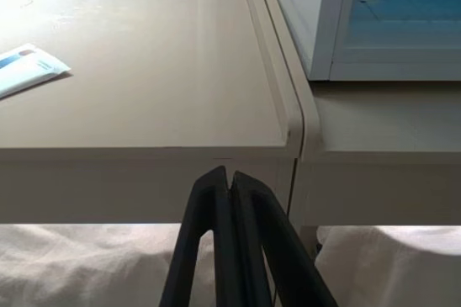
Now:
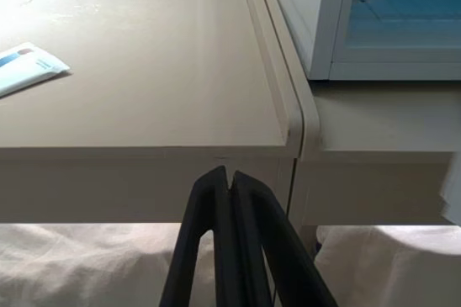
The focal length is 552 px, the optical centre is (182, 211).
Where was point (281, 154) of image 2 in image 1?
[281, 154]
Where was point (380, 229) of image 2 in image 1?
[381, 229]
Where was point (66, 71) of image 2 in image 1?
[67, 72]
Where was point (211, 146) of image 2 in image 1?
[212, 147]
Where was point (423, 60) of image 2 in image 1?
[423, 60]
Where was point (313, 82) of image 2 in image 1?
[313, 83]
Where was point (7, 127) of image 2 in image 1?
[9, 128]
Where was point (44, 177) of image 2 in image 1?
[45, 177]
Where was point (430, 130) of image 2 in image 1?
[430, 131]
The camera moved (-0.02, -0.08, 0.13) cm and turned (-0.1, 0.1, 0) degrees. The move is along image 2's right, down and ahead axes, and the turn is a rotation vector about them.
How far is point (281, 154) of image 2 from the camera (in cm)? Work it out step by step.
Match in image 1: (281, 154)
Lens distortion: small
Without the rotation = (281, 154) rotated by (0.1, -0.1, 0) degrees = (280, 153)
Disparity in x = 280 − 281 = -1 px, too small to triangulate
Estimated depth ≈ 51.5 cm
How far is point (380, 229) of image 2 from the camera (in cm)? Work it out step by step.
Match in image 1: (381, 229)
Lens distortion: small
Without the rotation = (381, 229) rotated by (0.1, -0.1, 0) degrees = (380, 228)
Disparity in y = 228 − 229 = -1 px, too small to triangulate
Estimated depth ≈ 78.8 cm
